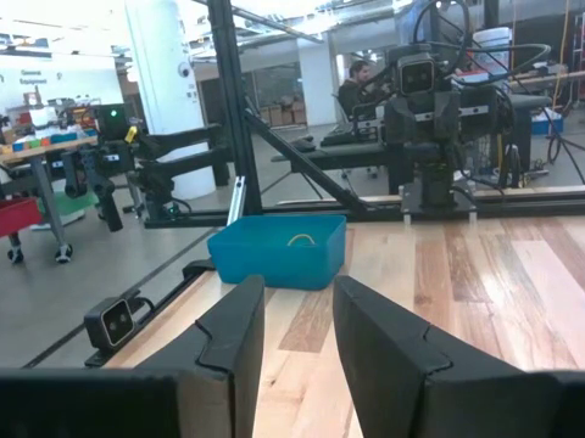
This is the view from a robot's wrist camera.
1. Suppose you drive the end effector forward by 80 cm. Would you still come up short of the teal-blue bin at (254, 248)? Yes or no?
No.
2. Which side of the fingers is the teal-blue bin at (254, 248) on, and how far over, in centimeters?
Left: 2.4 cm.
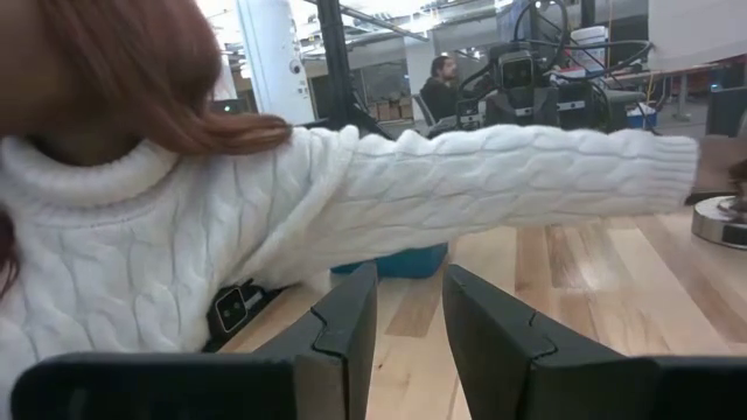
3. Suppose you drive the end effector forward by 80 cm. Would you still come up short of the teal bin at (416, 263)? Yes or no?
No.
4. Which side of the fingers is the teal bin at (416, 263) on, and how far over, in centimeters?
Right: 4.3 cm.
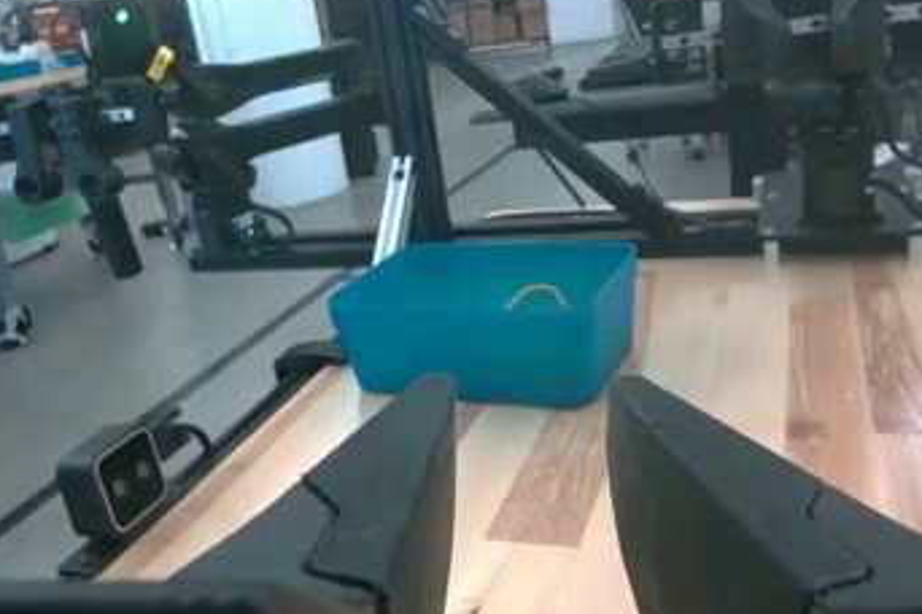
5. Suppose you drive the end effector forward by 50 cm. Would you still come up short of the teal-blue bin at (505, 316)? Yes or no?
No.
